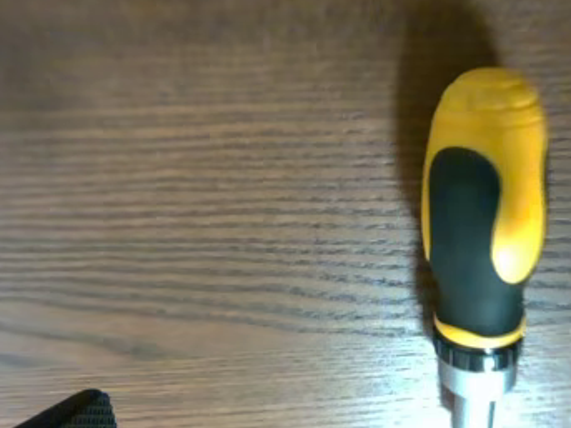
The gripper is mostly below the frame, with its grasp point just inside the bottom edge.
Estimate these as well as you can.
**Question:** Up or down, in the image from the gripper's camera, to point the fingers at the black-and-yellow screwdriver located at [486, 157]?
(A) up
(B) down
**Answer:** A

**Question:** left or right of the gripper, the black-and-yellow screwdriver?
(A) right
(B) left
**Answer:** A

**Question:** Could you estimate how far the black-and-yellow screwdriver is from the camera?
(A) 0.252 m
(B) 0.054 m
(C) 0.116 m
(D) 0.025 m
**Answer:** C

